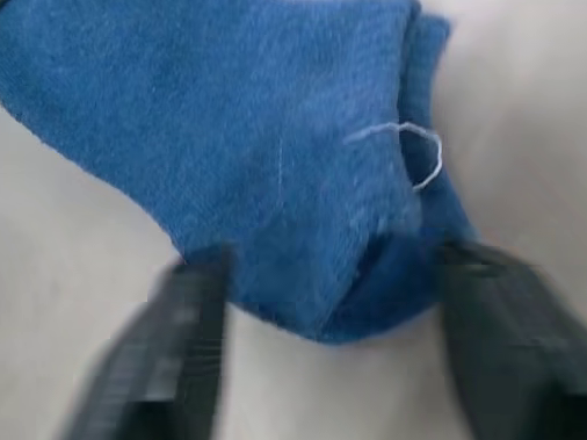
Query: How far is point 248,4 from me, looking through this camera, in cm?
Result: 14.1 centimetres
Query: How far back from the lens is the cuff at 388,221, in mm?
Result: 87 millimetres
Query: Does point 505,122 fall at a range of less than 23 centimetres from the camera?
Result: Yes
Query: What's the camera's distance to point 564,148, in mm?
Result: 110 millimetres
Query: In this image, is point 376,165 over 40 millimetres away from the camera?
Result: Yes
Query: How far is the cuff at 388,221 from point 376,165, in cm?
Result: 1.3 centimetres
